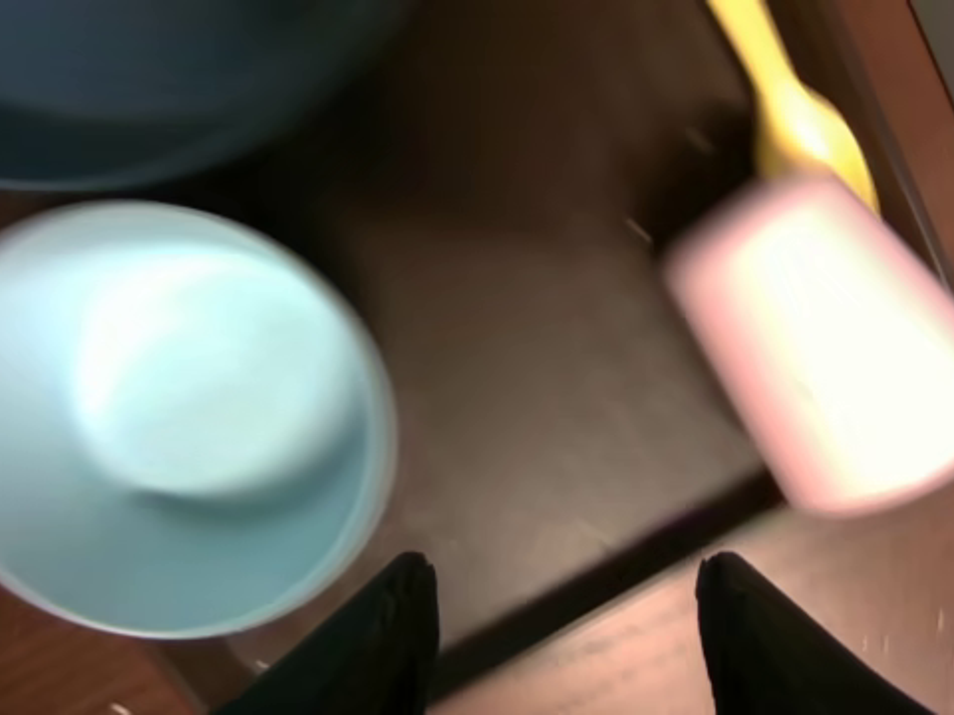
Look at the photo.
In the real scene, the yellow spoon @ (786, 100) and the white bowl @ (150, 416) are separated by 230 mm, point to point.
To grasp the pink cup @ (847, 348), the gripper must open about 68 mm.
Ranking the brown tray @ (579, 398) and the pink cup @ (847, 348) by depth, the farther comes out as the brown tray.
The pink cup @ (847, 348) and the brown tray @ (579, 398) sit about 90 mm from each other.
